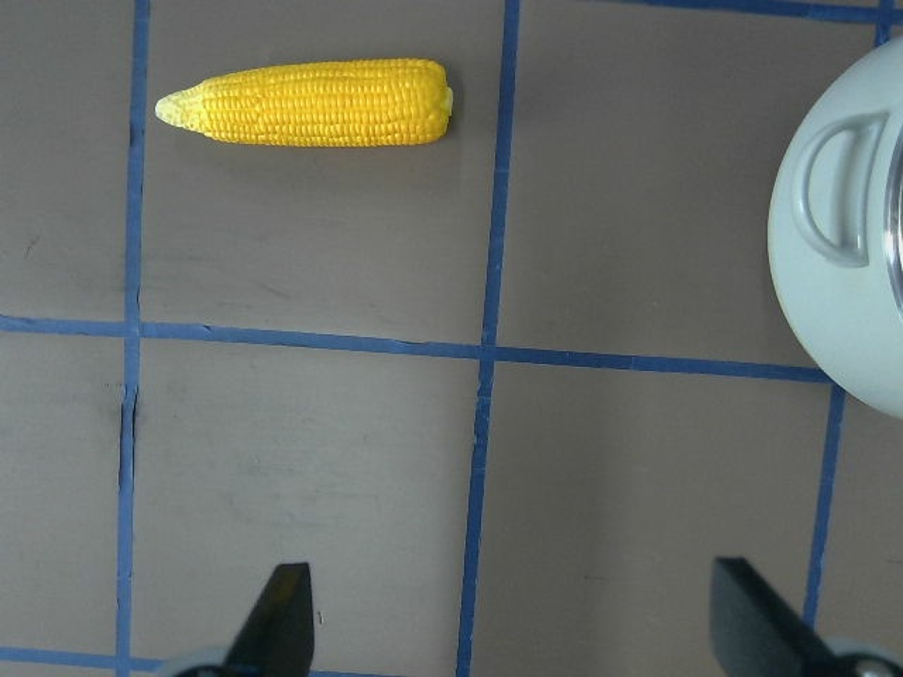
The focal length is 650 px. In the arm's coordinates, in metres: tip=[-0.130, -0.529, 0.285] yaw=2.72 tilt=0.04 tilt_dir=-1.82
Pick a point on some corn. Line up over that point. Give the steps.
Corn: pixel (312, 103)
Going straight down, the gripper lands at: (476, 395)
Error right in the image ≈ -0.096 m
Error up in the image ≈ 0.183 m
Image right, in the arm's axes = (cos(yaw), sin(yaw)) = (cos(2.72), sin(2.72)) = (-0.912, 0.409)
Image up, in the arm's axes = (-sin(yaw), cos(yaw)) = (-0.409, -0.912)
Move = error right · image right + error up · image up = -0.096 · (-0.912, 0.409) + 0.183 · (-0.409, -0.912) = (0.013, -0.206) m
Target = tip + move = (-0.130, -0.529) + (0.013, -0.206) = (-0.117, -0.735) m
Length of the move = √(0.013² + (-0.206)²) = 0.206 m
Lined up before moving (within 0.02 m)? 0.206 ≥ 0.02, so no
